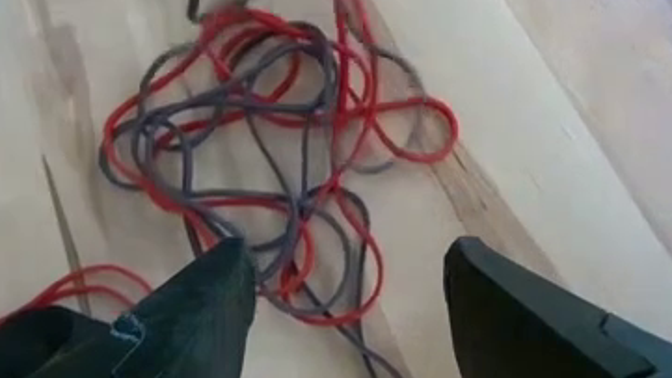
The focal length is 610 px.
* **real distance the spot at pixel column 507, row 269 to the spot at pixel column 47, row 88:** 7 inches.
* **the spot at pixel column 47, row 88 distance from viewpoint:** 8 inches.
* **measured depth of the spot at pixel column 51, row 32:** 9 inches.
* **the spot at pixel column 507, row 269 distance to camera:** 4 inches.
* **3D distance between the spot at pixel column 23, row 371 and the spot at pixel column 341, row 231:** 4 inches.
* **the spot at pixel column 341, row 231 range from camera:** 8 inches.
